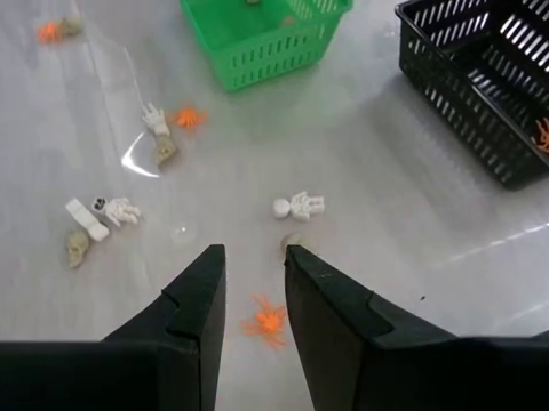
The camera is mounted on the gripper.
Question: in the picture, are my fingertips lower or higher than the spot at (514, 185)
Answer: lower

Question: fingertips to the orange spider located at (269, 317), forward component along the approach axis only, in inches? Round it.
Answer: 4 inches

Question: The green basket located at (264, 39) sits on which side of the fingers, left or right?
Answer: right

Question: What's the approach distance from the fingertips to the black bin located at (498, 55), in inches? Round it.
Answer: 9 inches

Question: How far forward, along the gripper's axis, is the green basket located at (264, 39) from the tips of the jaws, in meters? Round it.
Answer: 0.19 meters

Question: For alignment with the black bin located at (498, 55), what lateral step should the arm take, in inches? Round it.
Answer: 8 inches to the right

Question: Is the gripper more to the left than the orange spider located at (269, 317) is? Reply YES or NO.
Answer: YES

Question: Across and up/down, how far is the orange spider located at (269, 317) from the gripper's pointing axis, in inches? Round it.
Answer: 1 inch to the right; 4 inches down

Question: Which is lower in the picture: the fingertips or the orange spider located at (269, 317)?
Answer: the orange spider located at (269, 317)

